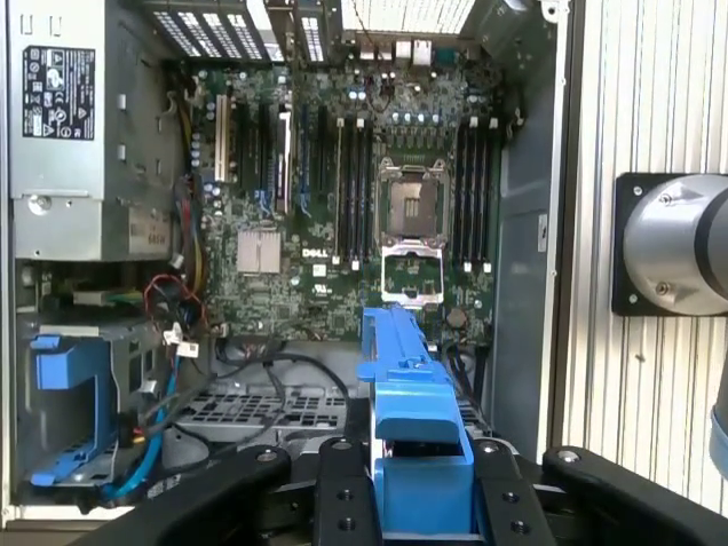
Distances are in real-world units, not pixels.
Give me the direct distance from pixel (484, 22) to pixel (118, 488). 48.4 centimetres.
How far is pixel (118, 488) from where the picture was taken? 34.6 centimetres.
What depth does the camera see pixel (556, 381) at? 33.8 centimetres.
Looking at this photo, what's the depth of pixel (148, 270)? 45.0 centimetres.
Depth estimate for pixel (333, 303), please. 48.2 centimetres.
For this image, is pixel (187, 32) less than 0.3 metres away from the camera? No.
